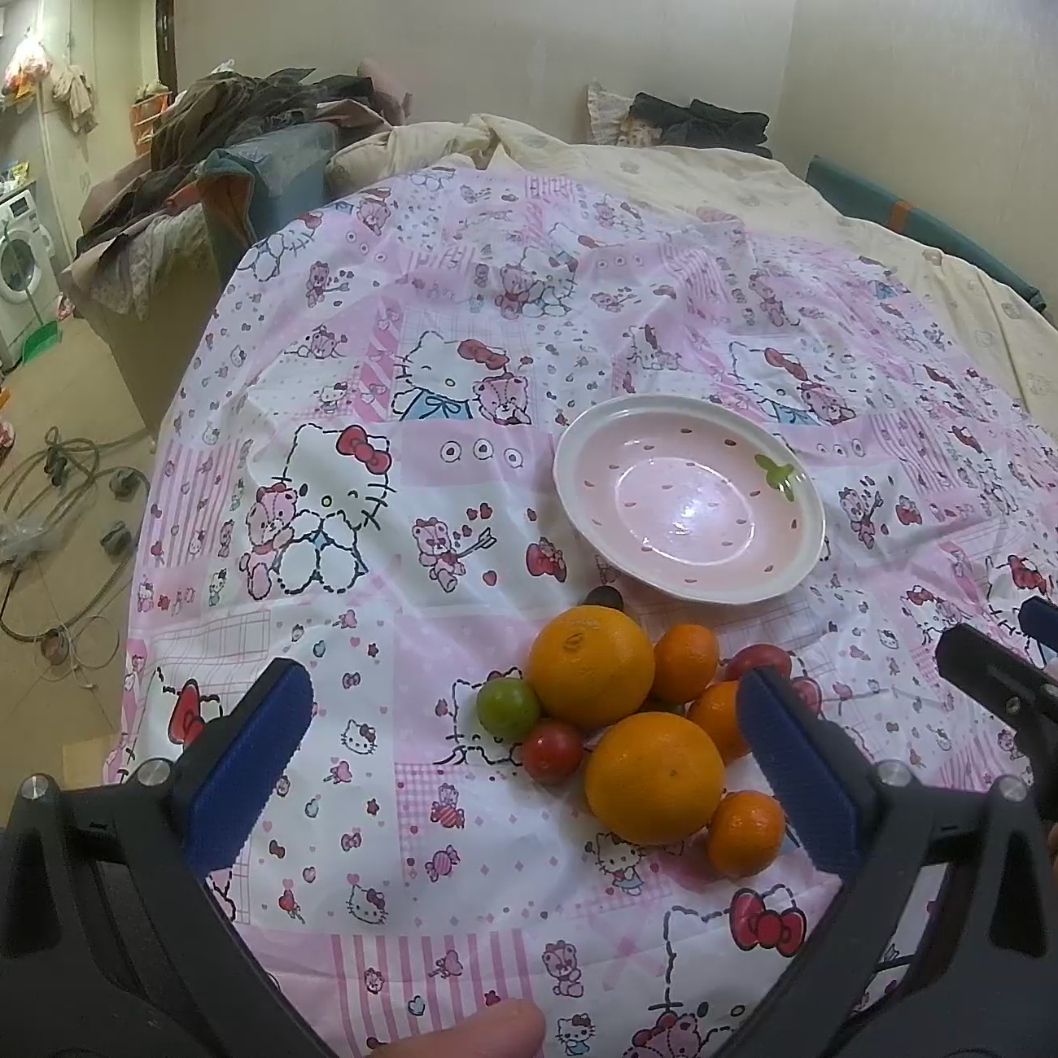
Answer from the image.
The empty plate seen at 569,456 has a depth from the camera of 0.347 meters.
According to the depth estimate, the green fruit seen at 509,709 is 0.223 meters from the camera.
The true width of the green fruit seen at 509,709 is 0.031 meters.
